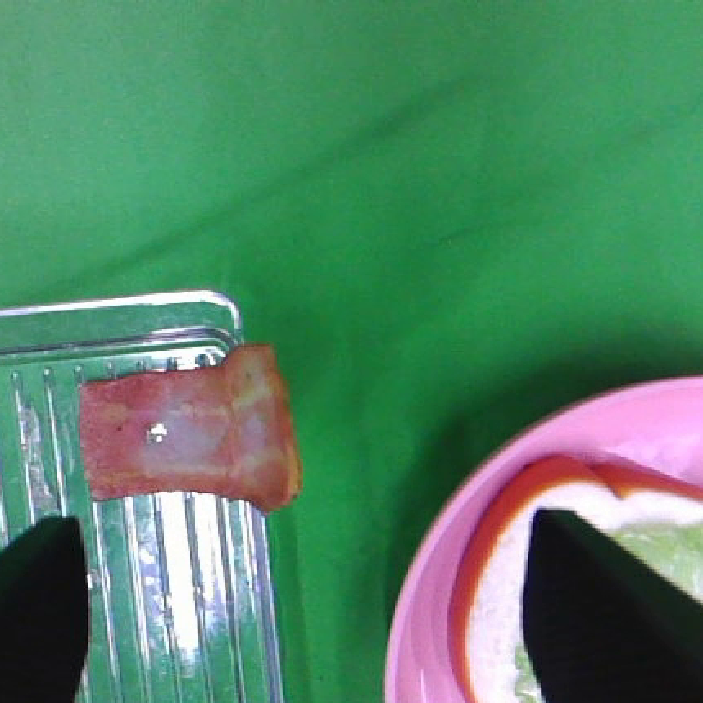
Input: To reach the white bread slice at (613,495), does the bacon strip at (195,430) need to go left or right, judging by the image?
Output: right
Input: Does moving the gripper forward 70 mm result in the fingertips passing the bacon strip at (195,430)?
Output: no
